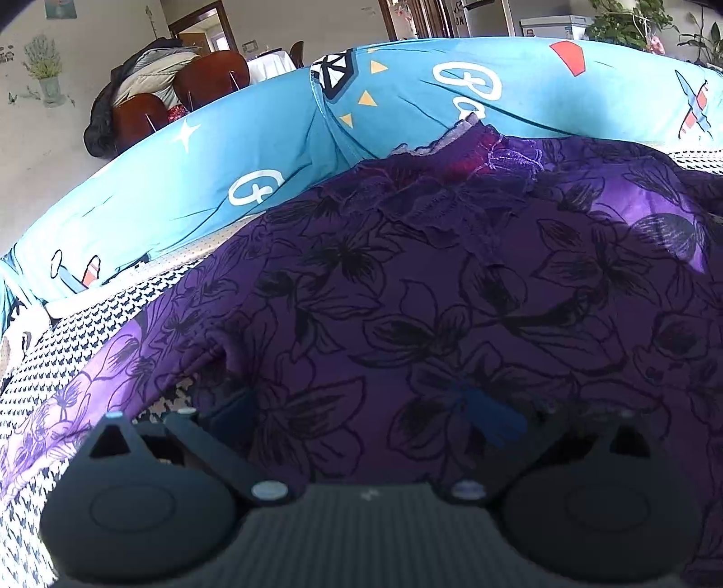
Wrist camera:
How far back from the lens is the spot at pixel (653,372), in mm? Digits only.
141
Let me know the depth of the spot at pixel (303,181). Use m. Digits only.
0.376
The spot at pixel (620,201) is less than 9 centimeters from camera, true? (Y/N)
N
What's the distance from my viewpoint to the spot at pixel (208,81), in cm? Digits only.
111.5
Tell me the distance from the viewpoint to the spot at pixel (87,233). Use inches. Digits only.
15.3
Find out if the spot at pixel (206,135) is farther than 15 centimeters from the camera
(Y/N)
Y
